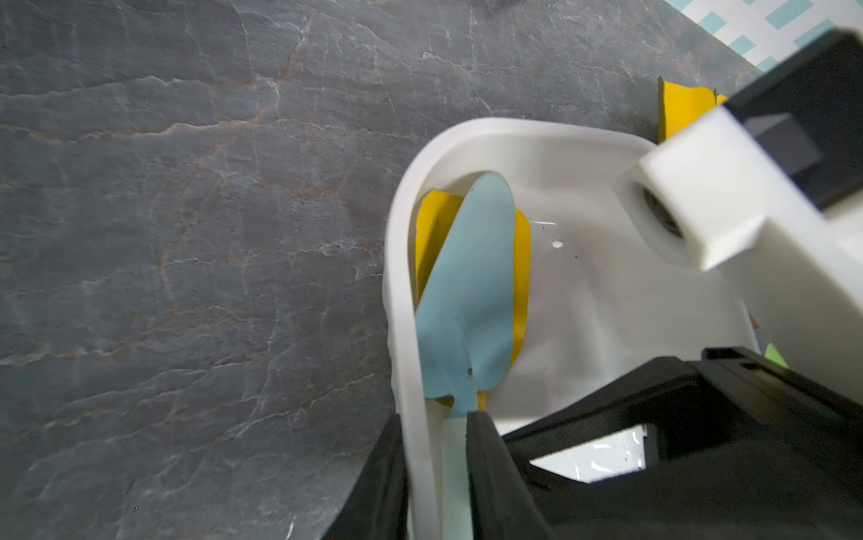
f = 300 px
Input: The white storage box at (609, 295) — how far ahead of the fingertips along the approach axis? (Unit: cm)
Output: The along-axis distance from the fingertips to the white storage box at (609, 295) works out to 10.1 centimetres.
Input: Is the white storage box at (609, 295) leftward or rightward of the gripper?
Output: To center on the white storage box at (609, 295), the arm must translate right.
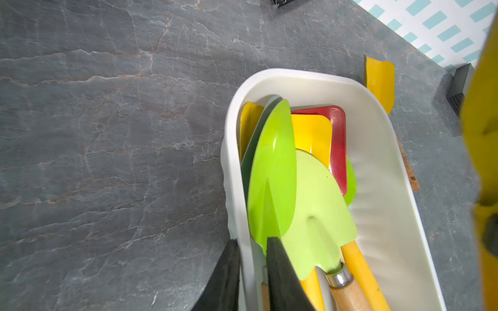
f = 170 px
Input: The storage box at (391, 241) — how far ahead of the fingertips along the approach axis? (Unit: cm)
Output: The along-axis distance from the fingertips to the storage box at (391, 241) works out to 5.6 centimetres.
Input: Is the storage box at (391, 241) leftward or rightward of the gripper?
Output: To center on the storage box at (391, 241), the arm must translate right.
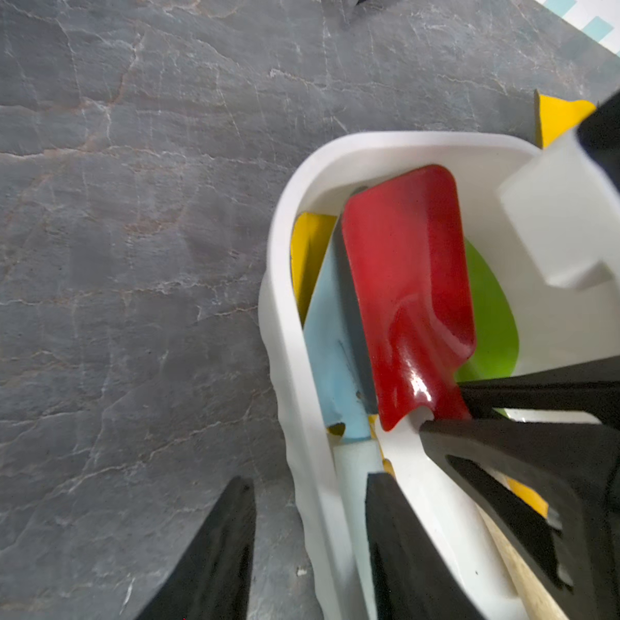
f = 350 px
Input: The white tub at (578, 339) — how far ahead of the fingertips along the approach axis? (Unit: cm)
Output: The along-axis distance from the fingertips to the white tub at (578, 339) works out to 8.8 centimetres.
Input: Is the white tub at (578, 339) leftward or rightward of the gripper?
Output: To center on the white tub at (578, 339), the arm must translate right.
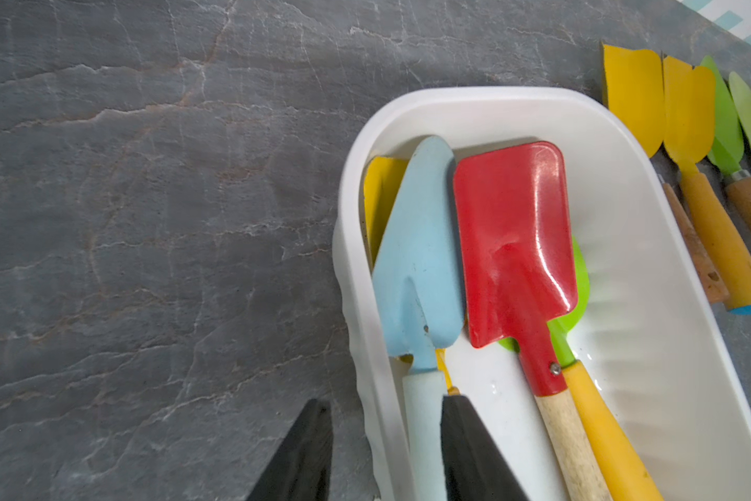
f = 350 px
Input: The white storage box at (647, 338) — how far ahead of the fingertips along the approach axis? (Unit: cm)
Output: The along-axis distance from the fingertips to the white storage box at (647, 338) works out to 8.1 centimetres.
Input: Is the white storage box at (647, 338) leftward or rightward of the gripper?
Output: To center on the white storage box at (647, 338), the arm must translate right.
